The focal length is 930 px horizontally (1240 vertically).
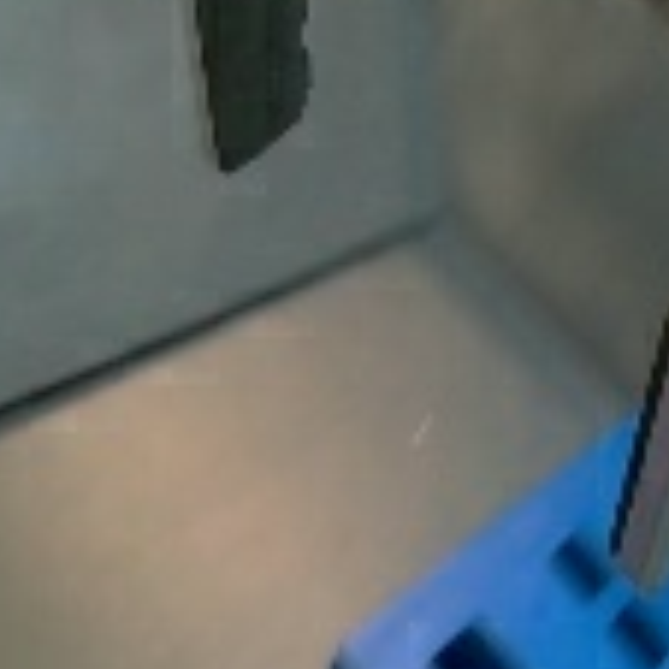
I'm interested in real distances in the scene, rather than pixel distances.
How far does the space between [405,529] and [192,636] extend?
117mm

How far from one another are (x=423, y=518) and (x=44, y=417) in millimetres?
178

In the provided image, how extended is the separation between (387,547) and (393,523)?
0.013m

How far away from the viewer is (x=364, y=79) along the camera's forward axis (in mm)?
572

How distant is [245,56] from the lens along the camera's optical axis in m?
0.161

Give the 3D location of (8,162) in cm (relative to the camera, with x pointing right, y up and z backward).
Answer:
(-14.0, 5.5, -41.8)

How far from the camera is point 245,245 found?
501 mm

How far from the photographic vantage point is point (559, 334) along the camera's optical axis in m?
0.567

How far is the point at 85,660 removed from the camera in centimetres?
34.9

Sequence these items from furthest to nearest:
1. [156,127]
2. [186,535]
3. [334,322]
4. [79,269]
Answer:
[334,322] → [156,127] → [79,269] → [186,535]

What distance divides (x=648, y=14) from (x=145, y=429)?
0.325 metres

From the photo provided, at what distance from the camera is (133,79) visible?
465 mm

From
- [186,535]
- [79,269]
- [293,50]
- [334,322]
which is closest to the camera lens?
[293,50]

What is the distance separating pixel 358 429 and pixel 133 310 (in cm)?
11.8

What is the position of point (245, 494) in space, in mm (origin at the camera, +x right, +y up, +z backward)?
(-40, -55, -422)

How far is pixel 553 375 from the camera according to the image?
0.548m

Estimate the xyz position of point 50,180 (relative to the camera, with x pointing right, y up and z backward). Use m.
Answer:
(-0.127, 0.051, -0.431)

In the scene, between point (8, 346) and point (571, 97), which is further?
point (571, 97)

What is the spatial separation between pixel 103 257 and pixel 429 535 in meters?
0.182

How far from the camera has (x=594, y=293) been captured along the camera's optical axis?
55.2 cm

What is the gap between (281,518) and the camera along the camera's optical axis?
0.419m

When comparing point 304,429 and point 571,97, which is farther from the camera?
point 571,97
